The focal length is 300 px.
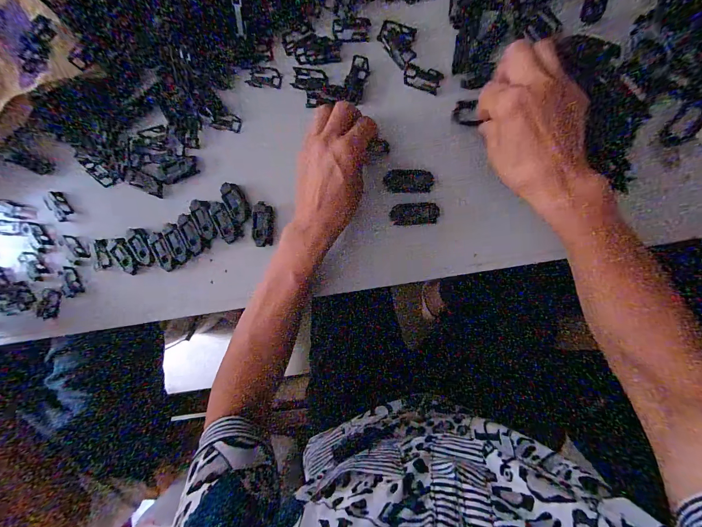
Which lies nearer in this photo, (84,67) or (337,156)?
(337,156)

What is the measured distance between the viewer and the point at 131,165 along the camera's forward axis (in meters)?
0.38

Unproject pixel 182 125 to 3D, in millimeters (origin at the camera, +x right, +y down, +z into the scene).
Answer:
(-207, -170, 370)

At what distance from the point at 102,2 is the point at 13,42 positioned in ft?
0.41

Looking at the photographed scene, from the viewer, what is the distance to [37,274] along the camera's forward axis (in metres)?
0.41

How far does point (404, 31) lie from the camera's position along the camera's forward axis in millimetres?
320

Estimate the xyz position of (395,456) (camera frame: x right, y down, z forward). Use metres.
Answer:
(0.038, 0.166, 0.259)

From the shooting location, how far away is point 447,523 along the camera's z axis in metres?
0.21

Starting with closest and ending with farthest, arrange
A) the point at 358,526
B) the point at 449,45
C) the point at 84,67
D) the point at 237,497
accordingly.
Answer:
the point at 358,526
the point at 237,497
the point at 449,45
the point at 84,67

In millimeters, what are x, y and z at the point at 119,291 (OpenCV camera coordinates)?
(-299, 36, 387)

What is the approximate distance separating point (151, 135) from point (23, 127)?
151mm

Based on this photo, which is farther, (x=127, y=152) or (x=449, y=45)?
(x=127, y=152)

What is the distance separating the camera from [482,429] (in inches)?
12.92

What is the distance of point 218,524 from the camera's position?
210mm

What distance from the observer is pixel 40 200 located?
0.40m

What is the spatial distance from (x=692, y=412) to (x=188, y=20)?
1.958ft

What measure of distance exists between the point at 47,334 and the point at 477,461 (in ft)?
1.85

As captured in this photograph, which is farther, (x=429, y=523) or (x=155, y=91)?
(x=155, y=91)

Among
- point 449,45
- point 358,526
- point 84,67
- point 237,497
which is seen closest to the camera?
point 358,526

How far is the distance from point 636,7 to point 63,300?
72.7 centimetres

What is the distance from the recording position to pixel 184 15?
0.33m

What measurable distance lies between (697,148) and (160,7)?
558mm

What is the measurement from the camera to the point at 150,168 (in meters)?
0.38
